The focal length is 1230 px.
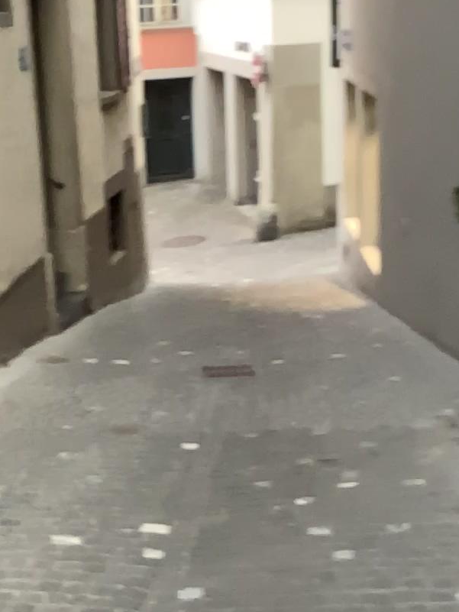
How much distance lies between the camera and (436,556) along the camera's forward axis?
173 inches

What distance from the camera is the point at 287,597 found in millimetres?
4072

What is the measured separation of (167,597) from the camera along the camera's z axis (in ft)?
13.5

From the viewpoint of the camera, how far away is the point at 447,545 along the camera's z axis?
14.8 ft
